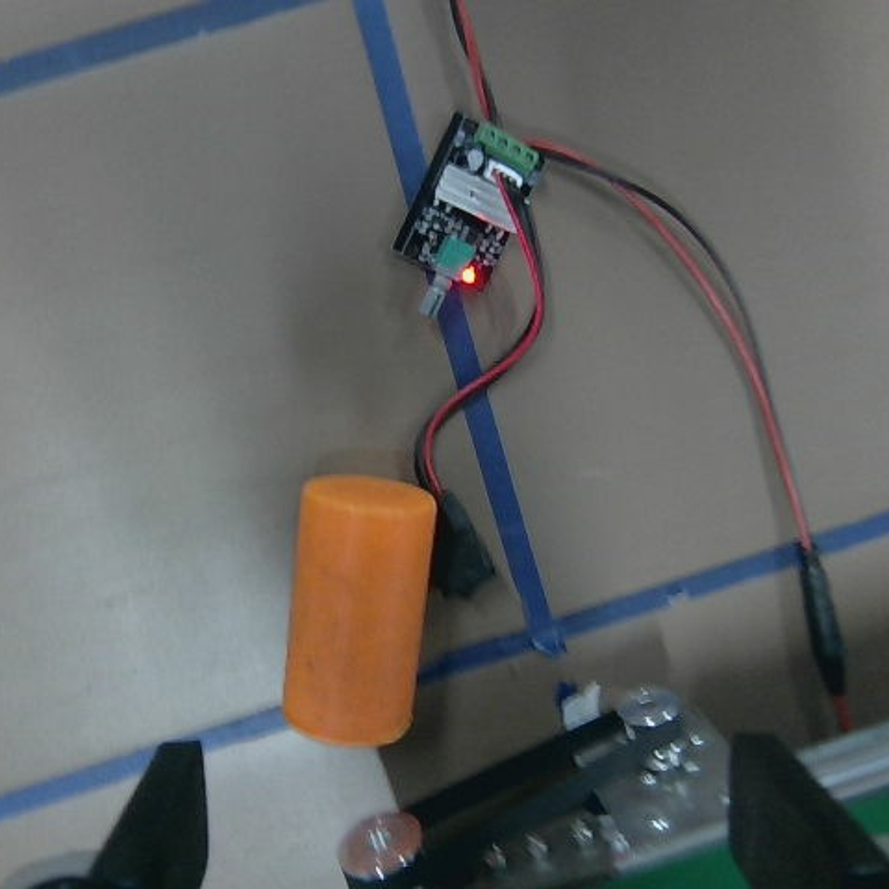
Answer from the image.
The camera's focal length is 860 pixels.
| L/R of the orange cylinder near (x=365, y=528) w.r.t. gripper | left |
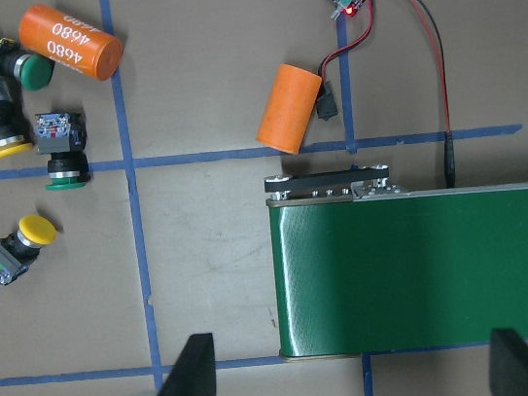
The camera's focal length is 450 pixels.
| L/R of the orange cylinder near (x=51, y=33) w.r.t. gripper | left |
